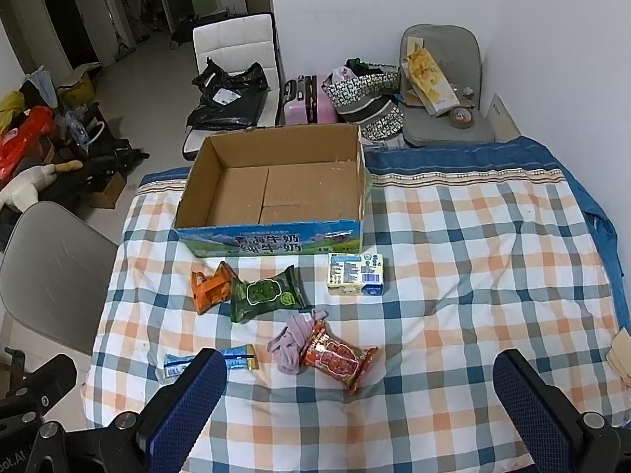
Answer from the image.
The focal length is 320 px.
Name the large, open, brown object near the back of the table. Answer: A cardboard box
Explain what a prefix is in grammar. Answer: A prefix is a group of letters added to the start of a word to change its meaning.
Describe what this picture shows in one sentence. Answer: A table with a checked cloth holds an open cardboard box, several colourful packets, a small carton and a crumpled cloth, with robot grippers at the lower edges and chairs around it.
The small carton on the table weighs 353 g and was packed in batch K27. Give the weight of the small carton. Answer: 353 g
The small white-blue carton at (356, 274) is how far from the camera in centimeters? Leave out the unit. Answer: 52.2
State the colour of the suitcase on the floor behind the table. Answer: Pink
